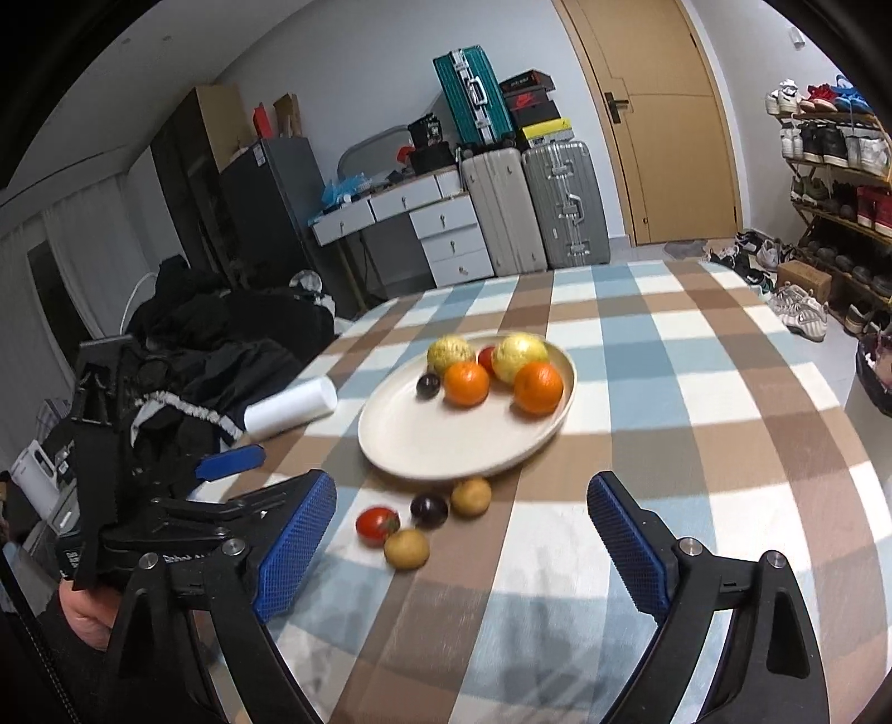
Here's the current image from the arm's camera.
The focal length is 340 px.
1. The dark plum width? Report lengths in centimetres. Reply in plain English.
The span of the dark plum from edge to edge is 2.6 cm.
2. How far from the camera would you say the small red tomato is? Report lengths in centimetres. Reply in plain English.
The distance between the camera and the small red tomato comes out to 34.2 cm.
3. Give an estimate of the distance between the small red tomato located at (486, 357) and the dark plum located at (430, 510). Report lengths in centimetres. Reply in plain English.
Measured point to point, the small red tomato and the dark plum are 17.2 cm apart.
